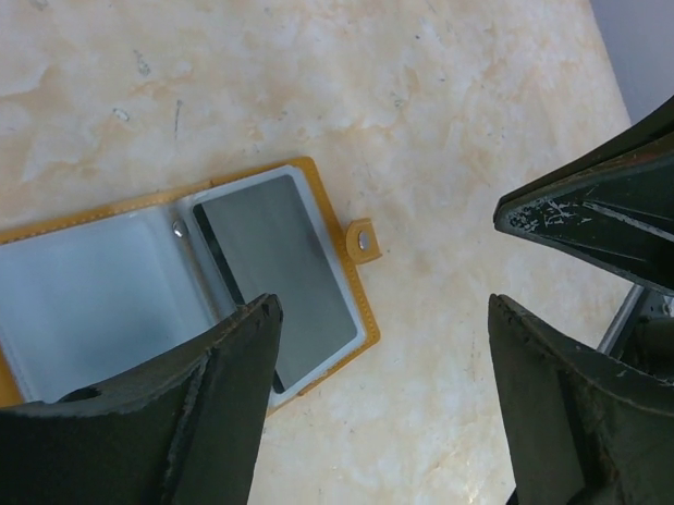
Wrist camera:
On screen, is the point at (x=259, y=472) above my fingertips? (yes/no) no
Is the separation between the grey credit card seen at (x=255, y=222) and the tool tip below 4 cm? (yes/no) no
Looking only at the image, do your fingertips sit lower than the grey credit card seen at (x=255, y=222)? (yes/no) yes
